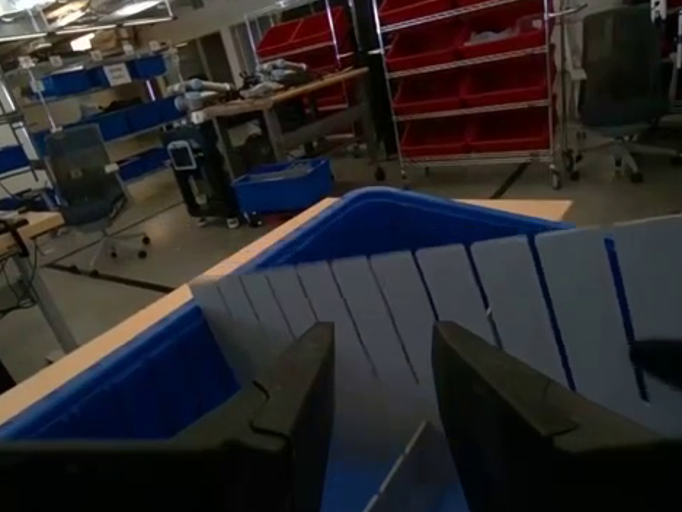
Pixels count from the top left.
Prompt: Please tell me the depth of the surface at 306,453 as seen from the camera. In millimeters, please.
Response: 68 mm

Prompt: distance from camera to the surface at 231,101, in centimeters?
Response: 359.3 cm

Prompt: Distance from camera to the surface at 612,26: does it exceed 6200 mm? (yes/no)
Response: No

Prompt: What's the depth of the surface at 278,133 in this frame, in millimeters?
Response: 3447 mm

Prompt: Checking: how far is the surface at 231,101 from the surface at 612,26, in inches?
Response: 104.1 in

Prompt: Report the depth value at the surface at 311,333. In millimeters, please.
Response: 95 mm

